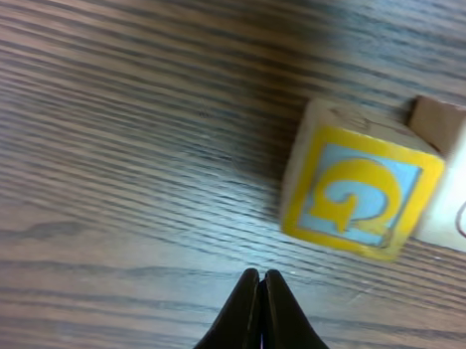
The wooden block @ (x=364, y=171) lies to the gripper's right.
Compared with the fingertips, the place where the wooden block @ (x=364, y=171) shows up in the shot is higher.
